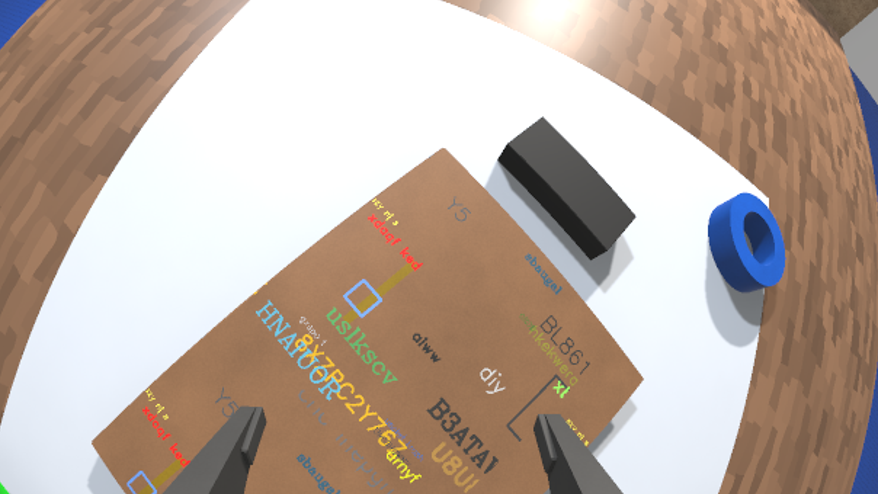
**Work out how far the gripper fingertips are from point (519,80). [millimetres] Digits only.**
184

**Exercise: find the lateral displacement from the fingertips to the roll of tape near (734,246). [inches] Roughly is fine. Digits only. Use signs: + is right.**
7

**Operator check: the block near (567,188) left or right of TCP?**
right

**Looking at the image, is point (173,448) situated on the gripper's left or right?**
left

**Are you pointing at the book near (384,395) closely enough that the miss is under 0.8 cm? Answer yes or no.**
No.

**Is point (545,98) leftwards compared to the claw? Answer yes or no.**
No.

